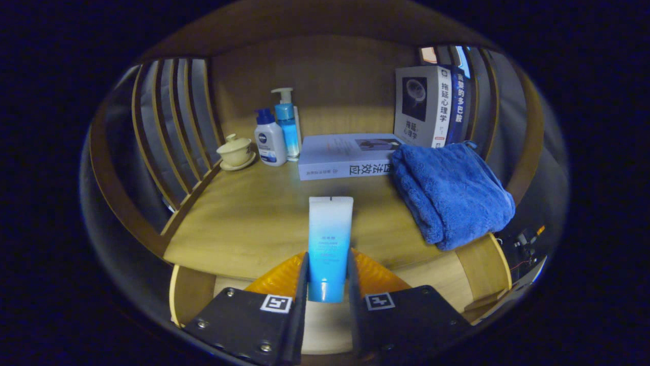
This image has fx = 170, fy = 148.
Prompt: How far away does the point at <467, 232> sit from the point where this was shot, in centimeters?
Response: 12.2

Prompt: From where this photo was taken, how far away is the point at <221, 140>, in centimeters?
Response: 35.7

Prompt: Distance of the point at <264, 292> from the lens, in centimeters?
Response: 7.0

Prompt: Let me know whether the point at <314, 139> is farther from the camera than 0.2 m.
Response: Yes

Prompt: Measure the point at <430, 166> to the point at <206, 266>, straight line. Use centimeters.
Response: 31.6

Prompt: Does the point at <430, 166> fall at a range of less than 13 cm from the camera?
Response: No

